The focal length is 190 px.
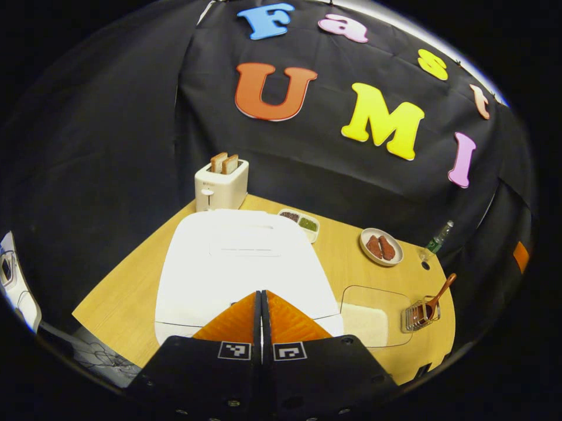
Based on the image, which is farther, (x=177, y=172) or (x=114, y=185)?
(x=177, y=172)

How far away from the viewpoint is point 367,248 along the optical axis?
1.824 feet

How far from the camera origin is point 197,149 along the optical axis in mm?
721

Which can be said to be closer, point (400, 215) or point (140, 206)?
point (140, 206)

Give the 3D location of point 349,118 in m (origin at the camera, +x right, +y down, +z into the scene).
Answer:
(0.267, -0.396, 0.603)

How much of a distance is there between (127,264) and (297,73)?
875mm

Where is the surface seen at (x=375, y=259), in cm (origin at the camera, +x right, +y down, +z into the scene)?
(29.8, 17.2, 51.3)

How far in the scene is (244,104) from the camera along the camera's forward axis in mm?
609

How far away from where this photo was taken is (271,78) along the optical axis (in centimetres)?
54.5

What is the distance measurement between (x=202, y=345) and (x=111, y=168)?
72.8 centimetres

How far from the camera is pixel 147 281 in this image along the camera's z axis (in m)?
0.296

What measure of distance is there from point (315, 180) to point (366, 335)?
62.7 centimetres

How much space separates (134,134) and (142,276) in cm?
56.6

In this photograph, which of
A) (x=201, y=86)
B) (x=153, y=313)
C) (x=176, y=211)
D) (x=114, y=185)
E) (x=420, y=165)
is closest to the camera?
(x=153, y=313)

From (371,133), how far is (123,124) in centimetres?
92.1

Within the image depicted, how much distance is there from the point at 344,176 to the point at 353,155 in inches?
4.15

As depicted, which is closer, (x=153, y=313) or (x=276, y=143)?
(x=153, y=313)

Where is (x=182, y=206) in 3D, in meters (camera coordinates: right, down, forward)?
(-0.503, -0.024, 0.868)

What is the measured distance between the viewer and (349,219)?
2.592 ft

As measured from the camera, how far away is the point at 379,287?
0.428 meters

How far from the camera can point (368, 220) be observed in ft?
2.552

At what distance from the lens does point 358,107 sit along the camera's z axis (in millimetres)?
570

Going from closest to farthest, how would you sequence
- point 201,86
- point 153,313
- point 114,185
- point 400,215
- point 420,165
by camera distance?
1. point 153,313
2. point 114,185
3. point 201,86
4. point 420,165
5. point 400,215
